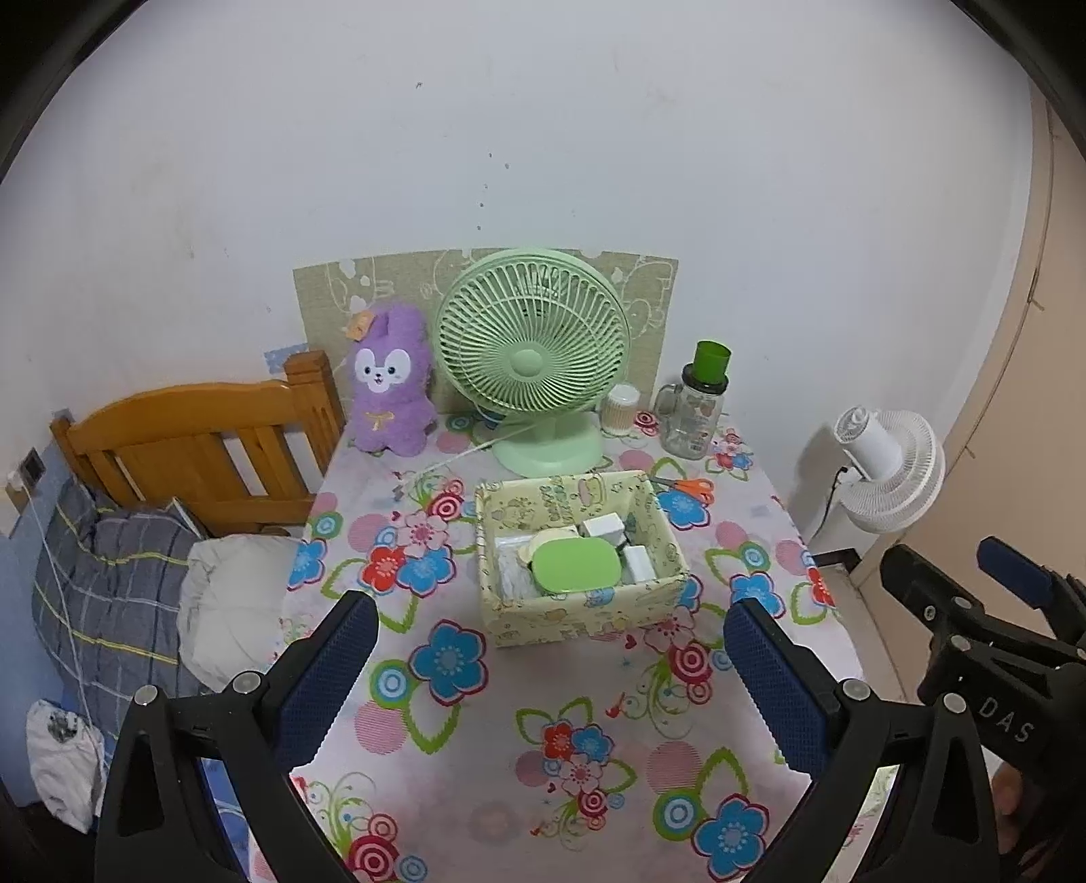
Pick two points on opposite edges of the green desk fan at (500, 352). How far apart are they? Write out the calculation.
Real span ≈ 21.0 cm
Edges: (436, 336), (613, 382)
Apparent span = √((613 - 436)² + (382 - 336)²) = 183 px
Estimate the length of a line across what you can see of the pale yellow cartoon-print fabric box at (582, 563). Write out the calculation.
Real span ≈ 17.8 cm
Edges: (575, 475), (589, 635)
Apparent span = √((589 - 575)² + (635 - 475)²) = 161 px
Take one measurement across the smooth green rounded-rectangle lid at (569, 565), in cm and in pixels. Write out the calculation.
Real span ≈ 9.2 cm
Edges: (532, 568), (619, 561)
Apparent span = √((619 - 532)² + (568 - 561)²) = 87 px
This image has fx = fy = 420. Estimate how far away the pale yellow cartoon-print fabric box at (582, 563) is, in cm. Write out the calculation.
Distance from the camera = focal length × real span / apparent span = 420 × 17.8 / 161 = 46.4 cm
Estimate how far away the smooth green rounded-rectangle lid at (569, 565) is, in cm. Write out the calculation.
Distance from the camera = focal length × real span / apparent span = 420 × 9.2 / 87 = 44.4 cm
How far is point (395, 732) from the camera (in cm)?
33.6
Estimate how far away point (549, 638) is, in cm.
41.1
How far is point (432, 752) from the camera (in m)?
0.33
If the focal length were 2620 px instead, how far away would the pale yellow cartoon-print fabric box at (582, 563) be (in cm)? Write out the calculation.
Distance from the camera = focal length × real span / apparent span = 2620 × 17.8 / 161 = 289.7 cm
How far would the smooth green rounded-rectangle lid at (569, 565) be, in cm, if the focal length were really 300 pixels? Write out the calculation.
Distance from the camera = focal length × real span / apparent span = 300 × 9.2 / 87 = 31.7 cm
